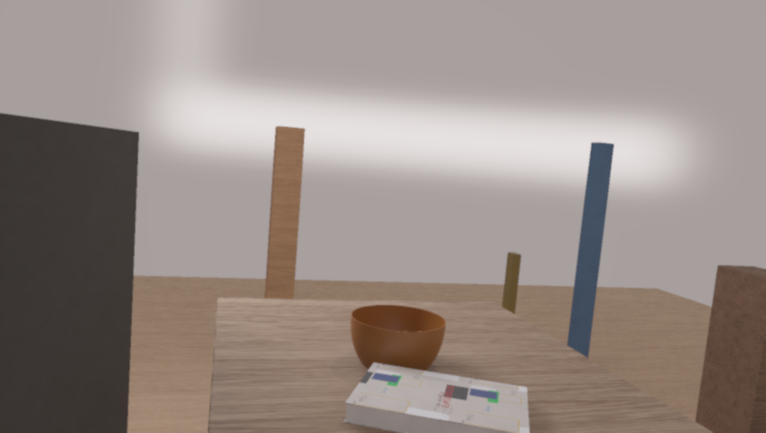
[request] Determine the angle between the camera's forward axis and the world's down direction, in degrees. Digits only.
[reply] 84
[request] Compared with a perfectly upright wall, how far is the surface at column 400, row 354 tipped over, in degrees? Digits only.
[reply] 13
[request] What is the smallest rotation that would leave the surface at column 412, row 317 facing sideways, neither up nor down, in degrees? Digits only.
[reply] 4
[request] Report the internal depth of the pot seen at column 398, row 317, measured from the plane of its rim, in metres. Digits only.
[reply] 0.079
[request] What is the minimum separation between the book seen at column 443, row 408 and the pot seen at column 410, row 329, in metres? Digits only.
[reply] 0.013
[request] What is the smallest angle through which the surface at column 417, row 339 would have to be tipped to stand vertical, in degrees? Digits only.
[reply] 3
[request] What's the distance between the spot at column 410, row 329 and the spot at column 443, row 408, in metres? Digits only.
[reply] 0.320
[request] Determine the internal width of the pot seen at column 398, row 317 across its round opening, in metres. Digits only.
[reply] 0.169
